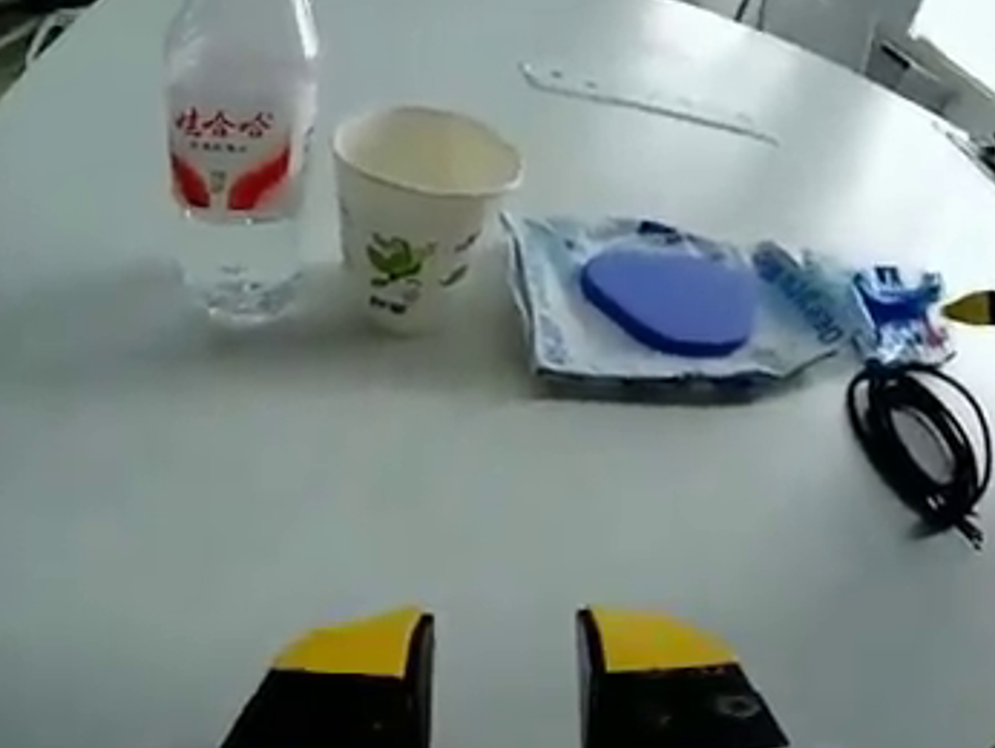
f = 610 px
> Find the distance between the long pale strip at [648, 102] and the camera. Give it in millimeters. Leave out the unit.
542
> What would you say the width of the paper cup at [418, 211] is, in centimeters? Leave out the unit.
6.0
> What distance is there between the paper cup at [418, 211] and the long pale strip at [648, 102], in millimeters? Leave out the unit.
415
